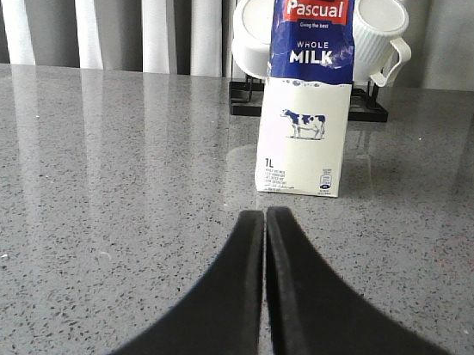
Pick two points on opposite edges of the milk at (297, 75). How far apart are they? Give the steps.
True size ≈ 6.9 cm
Edge pixels: (268, 72), (352, 81)
Size in the image = √((352 − 268)² + (81 − 72)²) = 84 px
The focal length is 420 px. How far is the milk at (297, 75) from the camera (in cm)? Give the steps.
Distance = focal length × true size / size in the image = 420 × 6.9 / 84 = 34.5 cm
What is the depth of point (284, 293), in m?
0.08
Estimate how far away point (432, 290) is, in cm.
27.7
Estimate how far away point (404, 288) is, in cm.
27.7
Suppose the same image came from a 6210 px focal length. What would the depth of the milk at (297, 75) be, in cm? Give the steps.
Distance = focal length × true size / size in the image = 6210 × 6.9 / 84 = 510.1 cm
